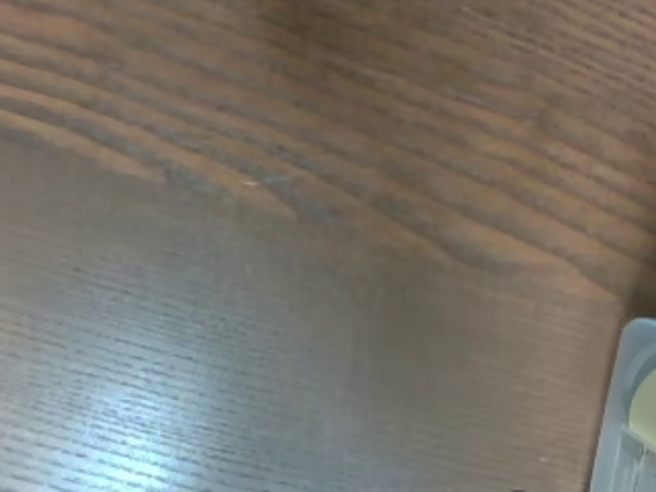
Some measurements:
Input: Compute the depth of the spot at <353, 464> in camera coordinates.
(A) 31.0 cm
(B) 20.6 cm
(C) 46.6 cm
(D) 70.2 cm
Output: (A) 31.0 cm
Input: So how far away from us is the spot at <324, 296> in this picture?
(A) 16.8 cm
(B) 9.4 cm
(C) 30.1 cm
Output: (C) 30.1 cm
Input: What distance is the spot at <42, 312> from the camera at?
(A) 13.1 cm
(B) 28.6 cm
(C) 62.2 cm
Output: (B) 28.6 cm
Input: Find the distance between the spot at <452, 363> and the camera.
(A) 31.1 cm
(B) 60.9 cm
Output: (A) 31.1 cm
Input: What's the camera depth reading for the spot at <265, 85>?
(A) 28.9 cm
(B) 12.3 cm
(C) 18.9 cm
Output: (A) 28.9 cm
